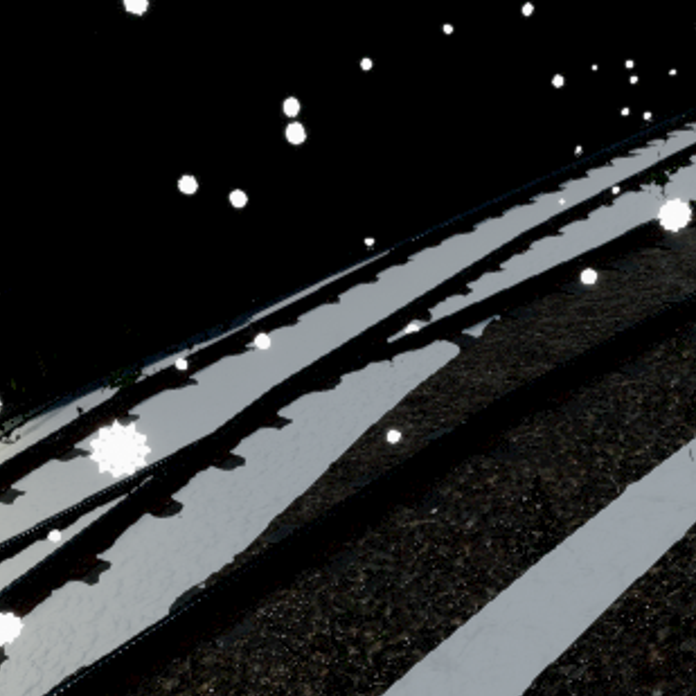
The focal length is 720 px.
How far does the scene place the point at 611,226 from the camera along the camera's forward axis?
33.7 ft

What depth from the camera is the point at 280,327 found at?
9322mm

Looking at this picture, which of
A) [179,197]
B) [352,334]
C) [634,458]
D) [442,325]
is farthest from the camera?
[179,197]

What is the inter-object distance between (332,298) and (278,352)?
6.38 ft

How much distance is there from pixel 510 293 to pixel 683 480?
12.8ft

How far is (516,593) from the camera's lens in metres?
3.61

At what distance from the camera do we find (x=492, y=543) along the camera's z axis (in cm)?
401

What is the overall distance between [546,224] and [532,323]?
3.52 m

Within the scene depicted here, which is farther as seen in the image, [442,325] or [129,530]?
[442,325]

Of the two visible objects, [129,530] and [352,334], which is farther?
[352,334]

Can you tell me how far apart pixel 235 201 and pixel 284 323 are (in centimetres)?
434

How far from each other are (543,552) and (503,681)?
0.96 metres

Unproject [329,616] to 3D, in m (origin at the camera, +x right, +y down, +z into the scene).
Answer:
(-0.09, 1.45, 3.72)

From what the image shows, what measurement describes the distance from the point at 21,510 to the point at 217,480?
1.82m

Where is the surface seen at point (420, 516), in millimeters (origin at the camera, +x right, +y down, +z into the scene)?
(457, 1057, 4362)

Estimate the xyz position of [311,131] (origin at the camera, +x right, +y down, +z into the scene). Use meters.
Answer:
(-0.55, -3.60, 13.40)

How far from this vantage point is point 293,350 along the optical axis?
820 centimetres

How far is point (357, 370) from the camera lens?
6967 mm

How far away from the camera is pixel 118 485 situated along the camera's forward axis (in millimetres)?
5638

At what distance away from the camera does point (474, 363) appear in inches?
262

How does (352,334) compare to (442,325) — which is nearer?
(442,325)

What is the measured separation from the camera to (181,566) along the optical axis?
14.9 feet

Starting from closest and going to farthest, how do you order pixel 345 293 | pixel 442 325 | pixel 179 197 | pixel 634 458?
1. pixel 634 458
2. pixel 442 325
3. pixel 345 293
4. pixel 179 197
